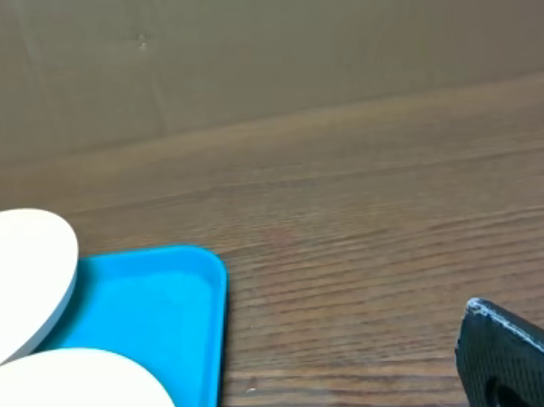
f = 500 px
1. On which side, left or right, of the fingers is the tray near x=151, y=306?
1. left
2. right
1.
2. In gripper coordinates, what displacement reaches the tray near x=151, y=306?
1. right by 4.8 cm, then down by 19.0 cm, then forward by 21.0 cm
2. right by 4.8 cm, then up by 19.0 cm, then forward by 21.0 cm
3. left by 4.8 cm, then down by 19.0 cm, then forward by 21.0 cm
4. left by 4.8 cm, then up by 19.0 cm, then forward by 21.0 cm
3.
